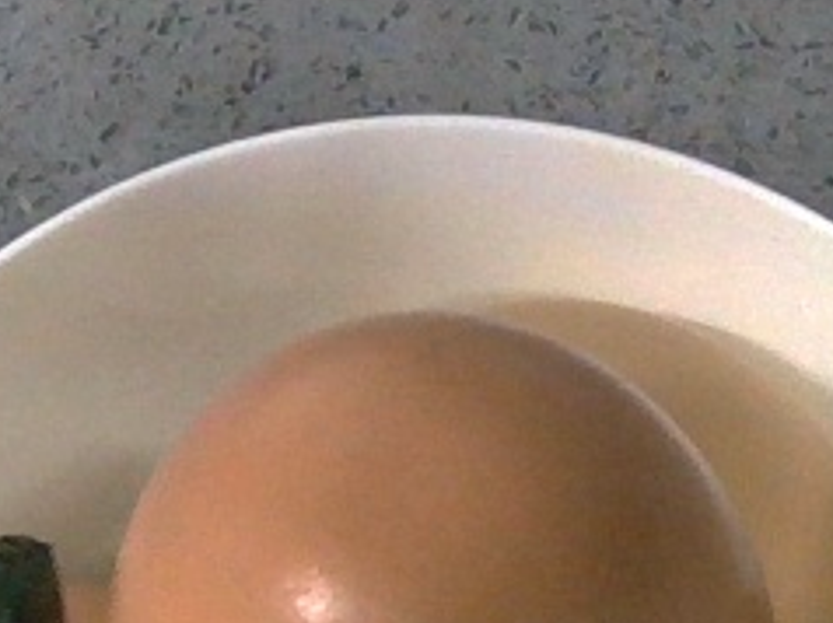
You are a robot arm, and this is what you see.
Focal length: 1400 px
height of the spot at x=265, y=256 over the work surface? 0.041 metres
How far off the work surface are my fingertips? 0.057 metres
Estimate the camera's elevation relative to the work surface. 0.153 metres
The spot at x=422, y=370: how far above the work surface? 0.087 metres
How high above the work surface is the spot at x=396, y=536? 0.086 metres
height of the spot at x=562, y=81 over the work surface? 0.000 metres
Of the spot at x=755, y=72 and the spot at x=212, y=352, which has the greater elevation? The spot at x=212, y=352
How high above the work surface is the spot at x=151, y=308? 0.039 metres
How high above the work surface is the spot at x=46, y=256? 0.048 metres
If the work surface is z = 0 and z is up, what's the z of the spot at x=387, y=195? 0.044 metres
